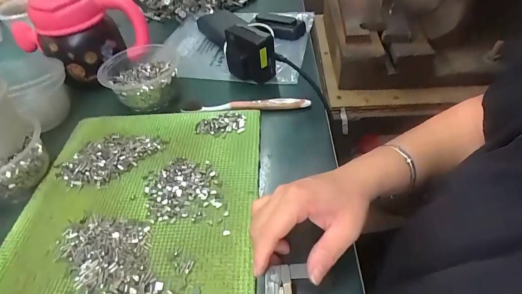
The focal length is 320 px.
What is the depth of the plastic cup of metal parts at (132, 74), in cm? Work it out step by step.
Edge pixels: (97, 74), (176, 74)
True size ≈ 12.1 cm
Size in the image = 176 - 97 = 79 px
Depth = focal length * true size / size in the image = 320 * 12.1 / 79 = 49.0 cm
